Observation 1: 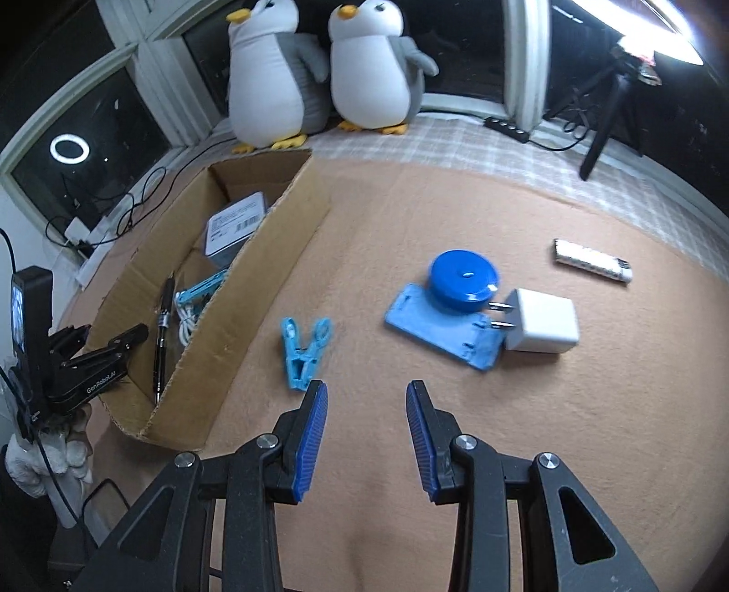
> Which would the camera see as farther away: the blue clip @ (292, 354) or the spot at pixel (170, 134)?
The spot at pixel (170, 134)
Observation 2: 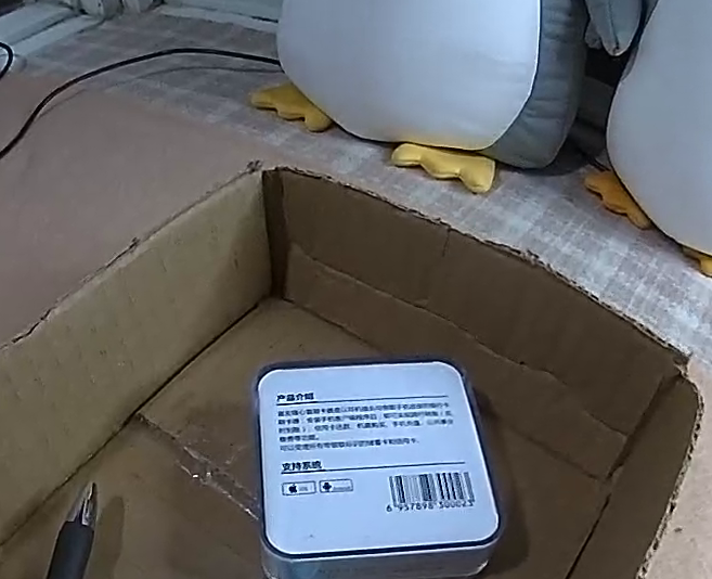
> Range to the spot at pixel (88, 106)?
41.9 cm
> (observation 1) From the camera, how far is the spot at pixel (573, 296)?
17.3 cm
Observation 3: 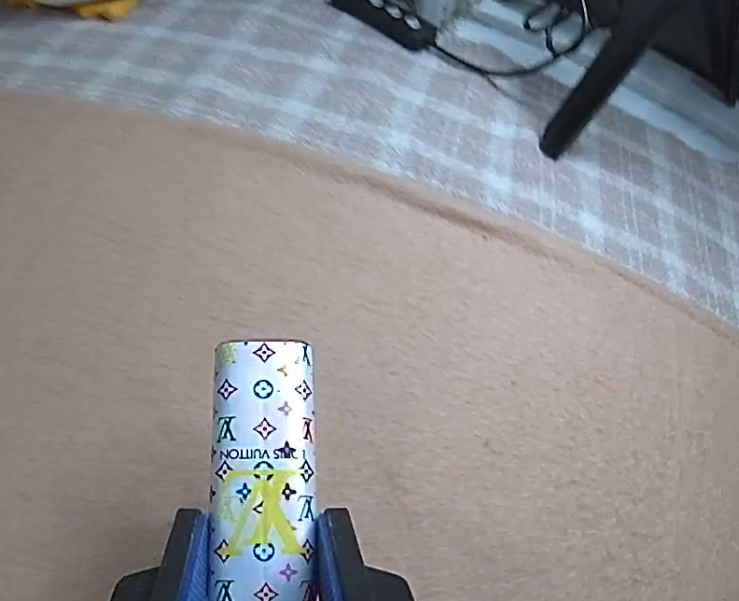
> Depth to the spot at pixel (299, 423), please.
11.7 cm
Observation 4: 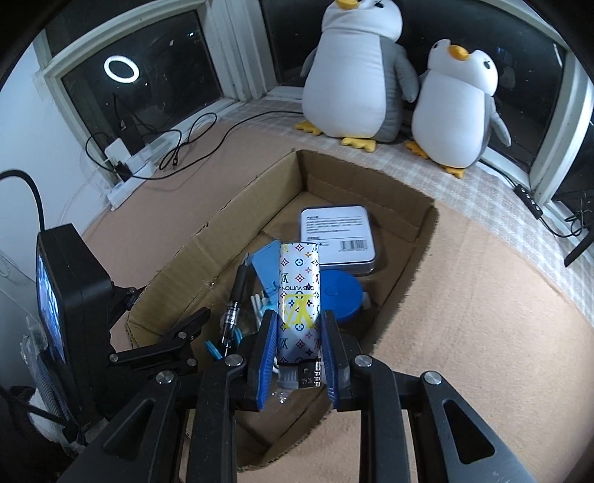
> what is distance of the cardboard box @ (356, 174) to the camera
21.6 cm
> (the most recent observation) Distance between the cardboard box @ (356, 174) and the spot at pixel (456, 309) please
16.9 cm
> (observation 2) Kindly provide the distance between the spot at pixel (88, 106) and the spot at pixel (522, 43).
27.4 cm
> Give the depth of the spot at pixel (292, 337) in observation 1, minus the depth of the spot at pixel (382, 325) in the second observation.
-6.1 cm
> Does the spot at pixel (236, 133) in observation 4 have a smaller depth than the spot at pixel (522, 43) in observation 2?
No
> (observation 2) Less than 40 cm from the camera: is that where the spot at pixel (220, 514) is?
Yes
